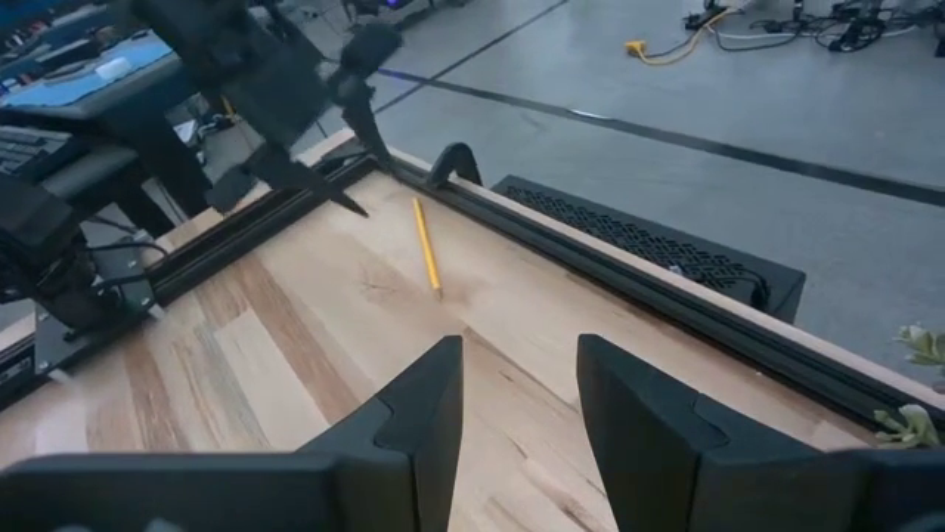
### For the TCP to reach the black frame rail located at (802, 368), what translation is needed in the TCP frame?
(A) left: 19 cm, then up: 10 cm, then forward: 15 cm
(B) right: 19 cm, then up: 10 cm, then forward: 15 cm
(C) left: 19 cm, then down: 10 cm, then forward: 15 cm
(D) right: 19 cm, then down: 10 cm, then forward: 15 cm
D

